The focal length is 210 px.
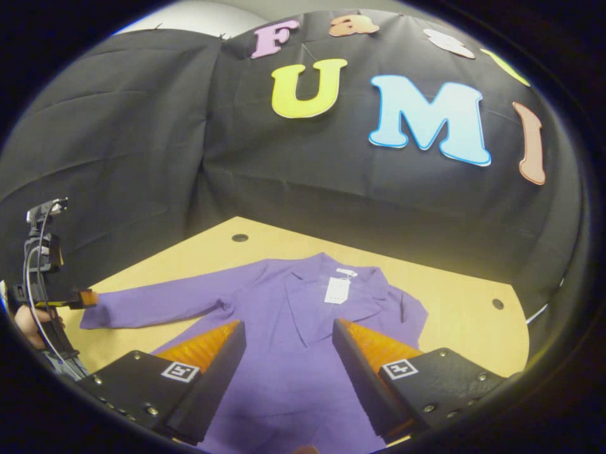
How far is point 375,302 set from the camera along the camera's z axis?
367 millimetres

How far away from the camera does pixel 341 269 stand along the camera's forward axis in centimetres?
47.3

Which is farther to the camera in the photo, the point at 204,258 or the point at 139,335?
the point at 204,258

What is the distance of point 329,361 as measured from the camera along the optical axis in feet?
0.751

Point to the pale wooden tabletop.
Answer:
[452,315]

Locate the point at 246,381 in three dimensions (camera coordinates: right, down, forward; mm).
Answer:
(-70, 228, 183)

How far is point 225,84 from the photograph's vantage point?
2.272ft

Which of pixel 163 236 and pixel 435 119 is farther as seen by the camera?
pixel 163 236

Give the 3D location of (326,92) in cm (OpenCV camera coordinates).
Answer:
(8.8, -51.0, 53.3)

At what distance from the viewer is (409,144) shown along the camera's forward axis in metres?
0.460

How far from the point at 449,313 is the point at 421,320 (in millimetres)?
113

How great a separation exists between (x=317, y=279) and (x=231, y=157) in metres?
0.688

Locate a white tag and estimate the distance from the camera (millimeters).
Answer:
(338, 291), 399 millimeters

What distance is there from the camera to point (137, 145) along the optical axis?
22.25 inches

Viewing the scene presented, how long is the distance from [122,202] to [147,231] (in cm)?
21.6

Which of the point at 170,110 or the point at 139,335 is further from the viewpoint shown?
the point at 170,110

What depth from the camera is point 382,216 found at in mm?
563

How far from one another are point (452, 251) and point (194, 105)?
1.226m

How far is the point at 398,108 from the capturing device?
44.0cm
